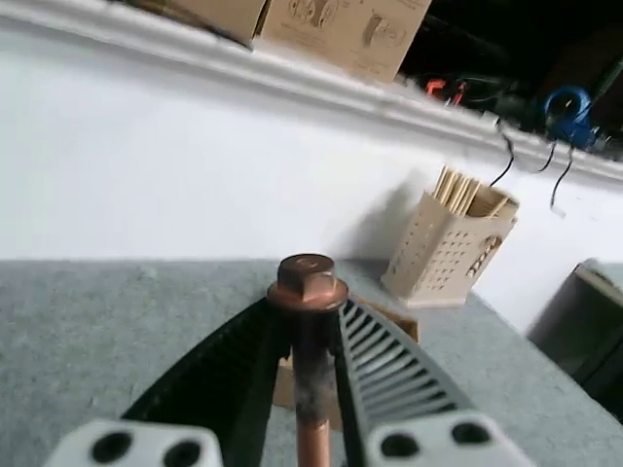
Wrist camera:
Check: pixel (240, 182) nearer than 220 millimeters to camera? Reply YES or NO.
NO

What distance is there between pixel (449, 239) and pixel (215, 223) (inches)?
Roughly 11.6 inches in a straight line.

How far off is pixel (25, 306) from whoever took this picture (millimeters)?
It's roughly 390 millimeters from the lens.

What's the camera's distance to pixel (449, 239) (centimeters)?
Looks like 56.4 centimeters.

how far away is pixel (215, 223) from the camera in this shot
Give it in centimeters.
It's about 53.0 centimeters away.

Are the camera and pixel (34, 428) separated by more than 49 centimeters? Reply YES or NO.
NO

